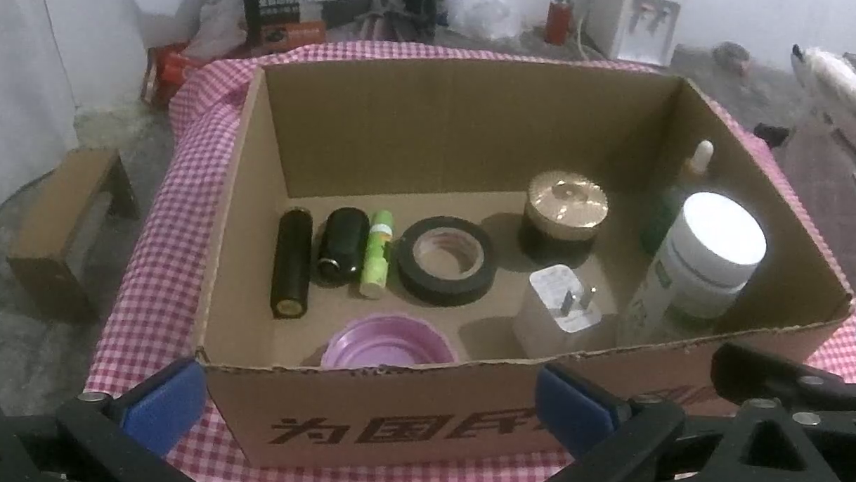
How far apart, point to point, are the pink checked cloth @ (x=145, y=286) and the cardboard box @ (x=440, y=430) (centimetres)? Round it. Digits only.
22

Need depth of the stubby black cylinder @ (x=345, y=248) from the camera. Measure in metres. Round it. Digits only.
0.34

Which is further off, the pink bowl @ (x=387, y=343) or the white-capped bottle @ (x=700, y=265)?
pink bowl

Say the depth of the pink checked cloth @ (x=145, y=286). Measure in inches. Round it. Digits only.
13

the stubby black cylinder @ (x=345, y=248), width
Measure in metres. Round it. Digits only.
0.03

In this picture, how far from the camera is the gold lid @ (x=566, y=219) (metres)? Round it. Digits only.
0.33

